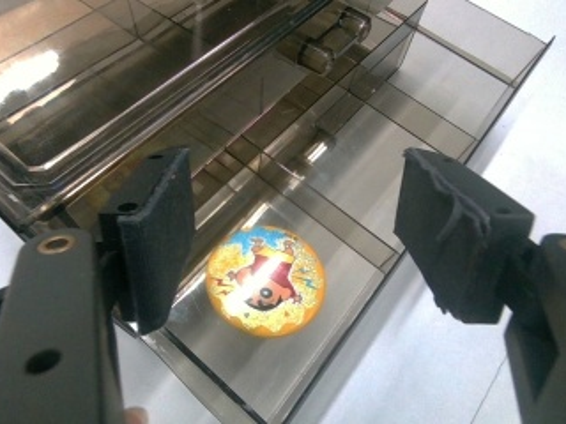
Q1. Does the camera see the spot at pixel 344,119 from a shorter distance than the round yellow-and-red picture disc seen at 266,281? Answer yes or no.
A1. no

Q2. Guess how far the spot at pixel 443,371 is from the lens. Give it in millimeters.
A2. 168 millimeters

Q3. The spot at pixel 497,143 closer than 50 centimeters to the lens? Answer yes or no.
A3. yes

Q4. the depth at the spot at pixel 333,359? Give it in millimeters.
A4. 167 millimeters

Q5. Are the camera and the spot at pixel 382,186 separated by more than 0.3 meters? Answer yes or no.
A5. no

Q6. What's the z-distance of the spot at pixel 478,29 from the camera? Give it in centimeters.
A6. 30.0 centimeters

